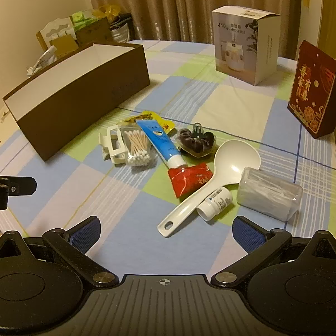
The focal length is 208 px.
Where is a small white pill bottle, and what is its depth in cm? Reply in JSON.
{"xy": [213, 203], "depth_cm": 26.4}
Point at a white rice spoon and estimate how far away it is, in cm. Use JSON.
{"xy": [212, 182], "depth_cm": 29.5}
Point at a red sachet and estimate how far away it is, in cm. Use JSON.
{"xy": [189, 178], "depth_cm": 29.2}
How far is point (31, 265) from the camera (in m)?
0.054
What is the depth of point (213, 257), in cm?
24.3
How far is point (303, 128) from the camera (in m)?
0.357
